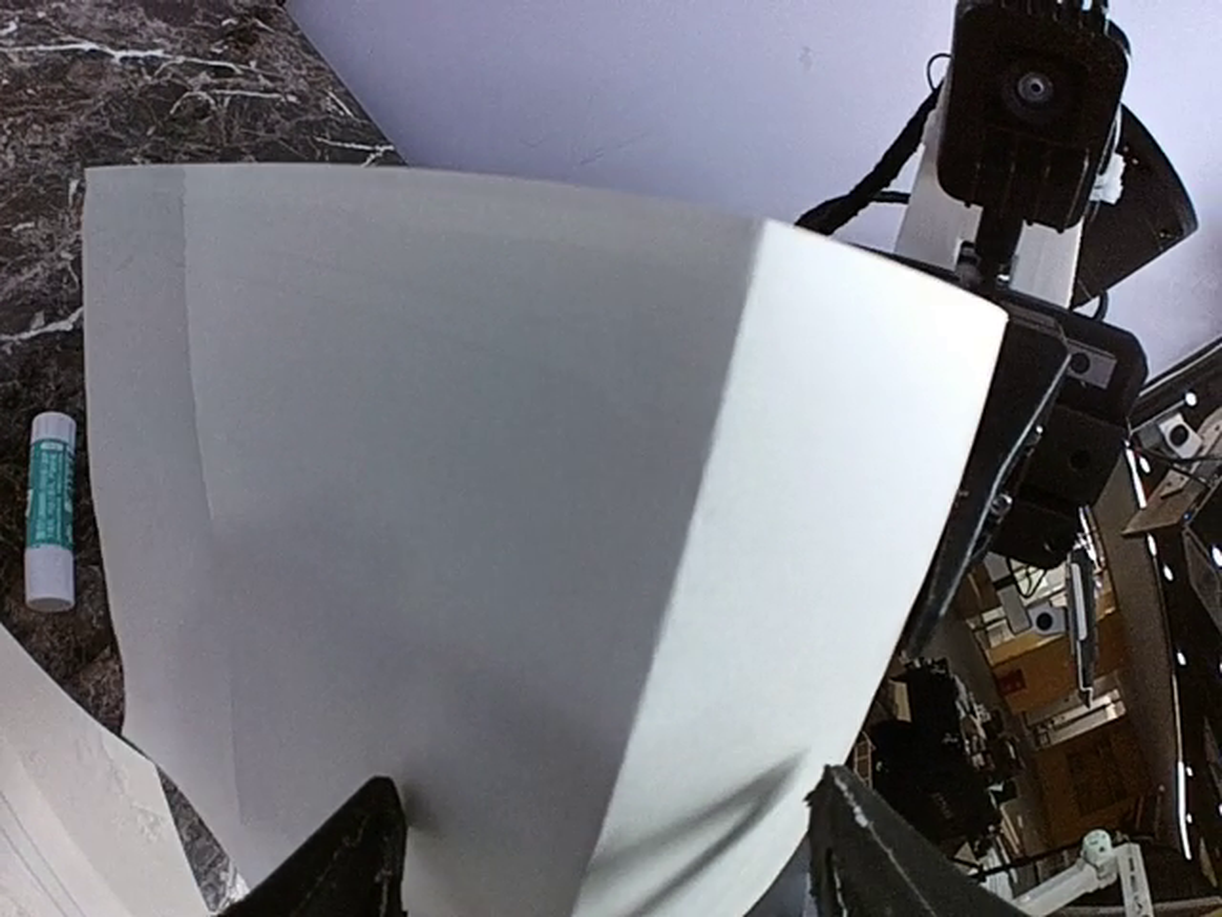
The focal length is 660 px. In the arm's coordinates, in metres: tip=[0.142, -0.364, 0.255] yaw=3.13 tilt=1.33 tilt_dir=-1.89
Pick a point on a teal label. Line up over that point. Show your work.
Teal label: at (48, 511)
Where the gripper would land: (610, 808)
Error right in the picture ~ -0.107 m
Error up in the picture ~ 0.109 m
Picture right, in the arm's axes = (cos(yaw), sin(yaw)) = (cos(3.13), sin(3.13)) = (-1.000, 0.012)
Picture up, in the arm's axes = (-sin(yaw), cos(yaw)) = (-0.012, -1.000)
Move = error right * picture right + error up * picture up = -0.107 * (-1.000, 0.012) + 0.109 * (-0.012, -1.000) = (0.106, -0.110) m
Target = tip + move = (0.142, -0.364) + (0.106, -0.110) = (0.248, -0.474) m
Length of the move = sqrt(0.106**2 + (-0.110)**2) = 0.153 m
Lined up before the move (within 0.02 m)? 0.153 >= 0.02, so no
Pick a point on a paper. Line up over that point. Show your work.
Paper: at (503, 488)
Where the gripper would land: (610, 808)
Error right in the picture ~ -0.048 m
Error up in the picture ~ 0.020 m
Picture right, in the arm's axes = (cos(yaw), sin(yaw)) = (cos(3.13), sin(3.13)) = (-1.000, 0.012)
Picture up, in the arm's axes = (-sin(yaw), cos(yaw)) = (-0.012, -1.000)
Move = error right * picture right + error up * picture up = -0.048 * (-1.000, 0.012) + 0.020 * (-0.012, -1.000) = (0.048, -0.021) m
Target = tip + move = (0.142, -0.364) + (0.048, -0.021) = (0.190, -0.385) m
Length of the move = sqrt(0.048**2 + (-0.021)**2) = 0.052 m
Lined up before the move (within 0.02 m)? 0.052 >= 0.02, so no
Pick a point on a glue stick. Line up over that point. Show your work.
Glue stick: at (52, 438)
Where the gripper would land: (610, 808)
Error right in the picture ~ -0.124 m
Error up in the picture ~ 0.141 m
Picture right, in the arm's axes = (cos(yaw), sin(yaw)) = (cos(3.13), sin(3.13)) = (-1.000, 0.012)
Picture up, in the arm's axes = (-sin(yaw), cos(yaw)) = (-0.012, -1.000)
Move = error right * picture right + error up * picture up = -0.124 * (-1.000, 0.012) + 0.141 * (-0.012, -1.000) = (0.122, -0.142) m
Target = tip + move = (0.142, -0.364) + (0.122, -0.142) = (0.264, -0.506) m
Length of the move = sqrt(0.122**2 + (-0.142)**2) = 0.187 m
Lined up before the move (within 0.02 m)? 0.187 >= 0.02, so no
